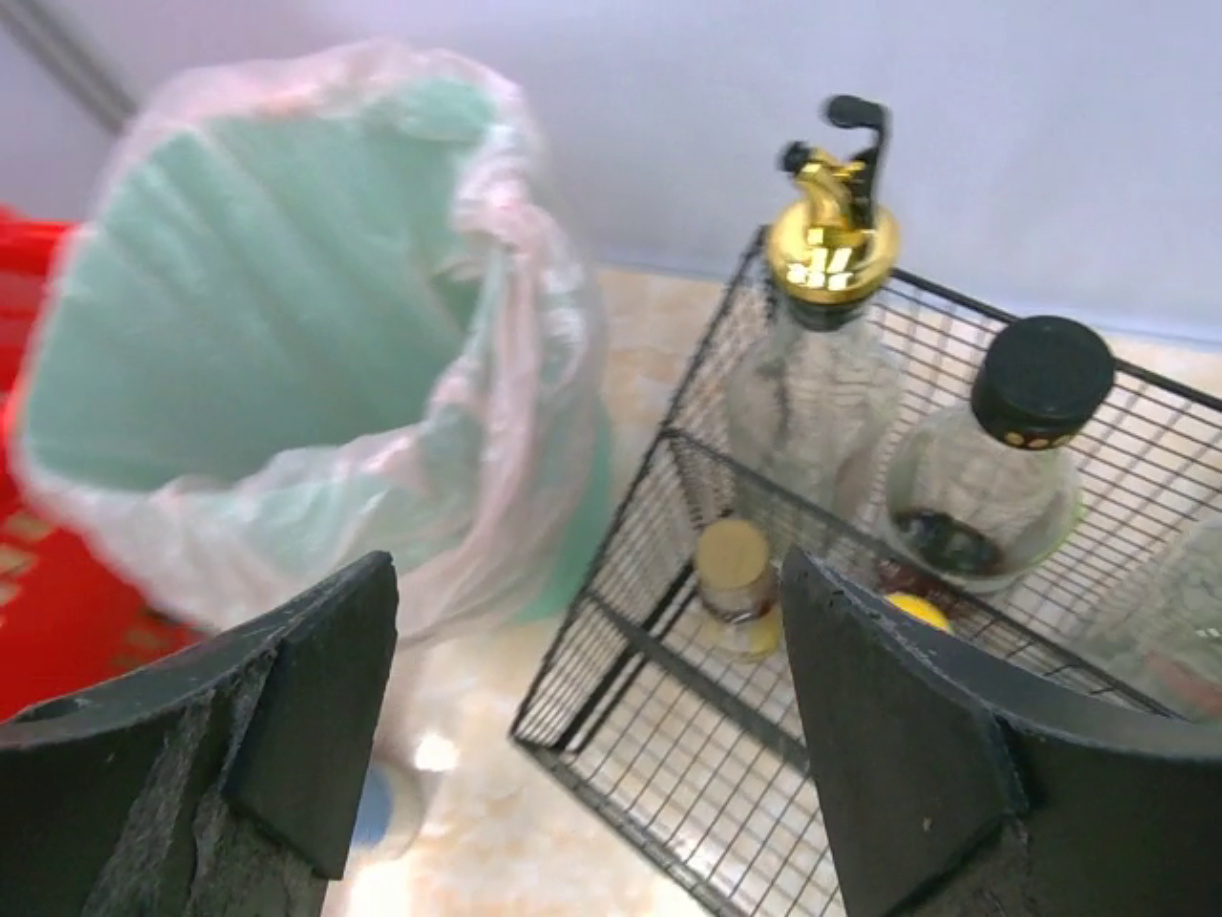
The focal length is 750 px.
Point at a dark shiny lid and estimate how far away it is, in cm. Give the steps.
Position in the image: (1045, 377)
Opposite edges: (1011, 444), (1073, 321)
Size in pixels = √((1073 - 1011)² + (444 - 321)²) = 138 px
Actual size ≈ 3.5 cm
Depth = focal length · actual size / size in pixels = 750 · 3.5 / 138 = 19.0 cm
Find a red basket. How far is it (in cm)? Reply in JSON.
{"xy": [79, 629], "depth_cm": 39.7}
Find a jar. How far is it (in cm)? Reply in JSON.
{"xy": [982, 497], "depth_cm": 24.9}
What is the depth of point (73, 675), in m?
0.40
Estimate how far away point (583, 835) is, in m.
0.43
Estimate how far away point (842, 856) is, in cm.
11.1
